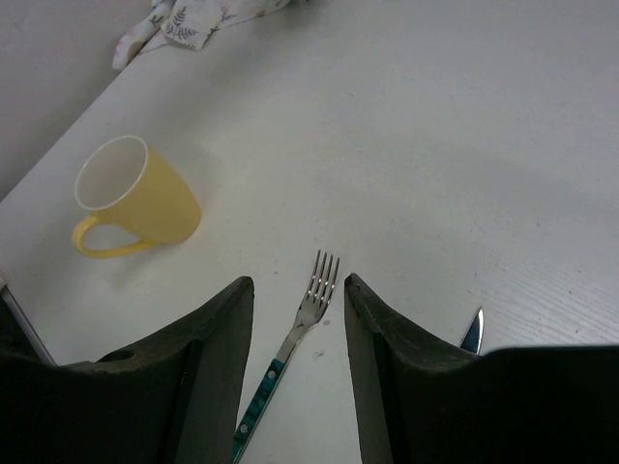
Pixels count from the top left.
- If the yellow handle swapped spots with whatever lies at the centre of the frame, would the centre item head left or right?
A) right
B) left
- B)
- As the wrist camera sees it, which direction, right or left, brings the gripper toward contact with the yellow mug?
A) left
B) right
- A)
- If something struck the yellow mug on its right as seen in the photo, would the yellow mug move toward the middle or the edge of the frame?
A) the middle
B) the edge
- B)
